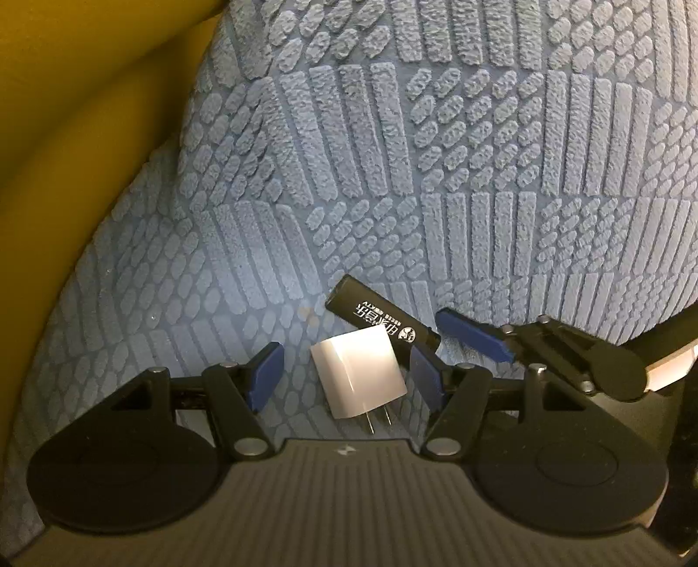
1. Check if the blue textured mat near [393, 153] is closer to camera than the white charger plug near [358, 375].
yep
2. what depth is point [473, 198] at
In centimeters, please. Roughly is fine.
Roughly 15 cm from the viewpoint.
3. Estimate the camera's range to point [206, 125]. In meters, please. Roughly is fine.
Close to 0.13 m.
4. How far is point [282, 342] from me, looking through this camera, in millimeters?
Point [282, 342] sits about 179 mm away.
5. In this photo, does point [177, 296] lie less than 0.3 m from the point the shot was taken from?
yep
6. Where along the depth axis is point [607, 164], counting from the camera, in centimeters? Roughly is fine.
Estimated at 11 cm.
